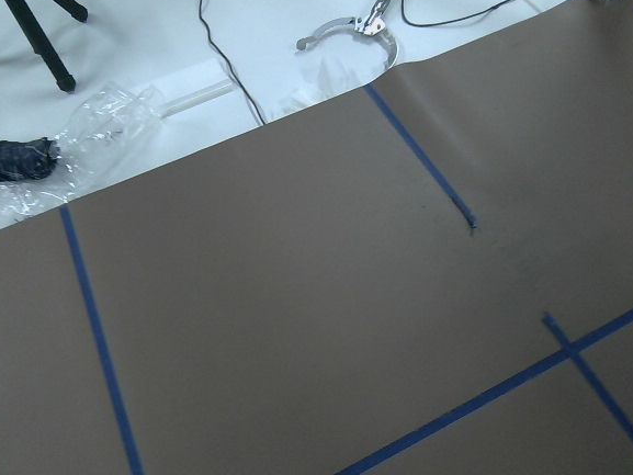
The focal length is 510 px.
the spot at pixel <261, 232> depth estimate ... 56.1cm
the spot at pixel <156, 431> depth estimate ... 45.5cm
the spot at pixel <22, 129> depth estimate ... 78.9cm
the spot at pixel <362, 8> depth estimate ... 91.5cm
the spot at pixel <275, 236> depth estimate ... 55.7cm
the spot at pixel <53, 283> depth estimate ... 53.4cm
